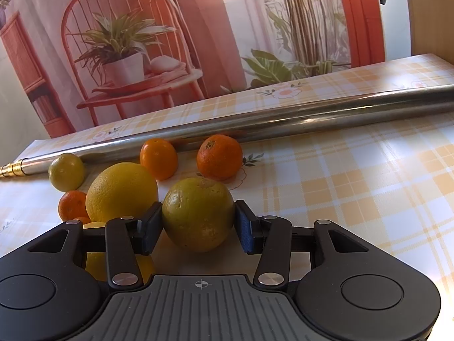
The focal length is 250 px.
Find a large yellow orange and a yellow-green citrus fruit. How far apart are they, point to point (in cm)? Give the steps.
Large yellow orange: pixel (121, 193), depth ≈ 17.2 cm
Yellow-green citrus fruit: pixel (198, 213), depth ≈ 11.8 cm
Gap in the image plane ≈ 5.5 cm
Depth gap = 17.2 − 11.8 = 5.4 cm
Distance = √(gap in the image plane² + depth gap²) = √(5.5² + 5.4²) = 7.7 cm
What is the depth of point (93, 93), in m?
0.783
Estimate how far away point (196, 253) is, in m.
0.159
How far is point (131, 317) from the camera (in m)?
0.044
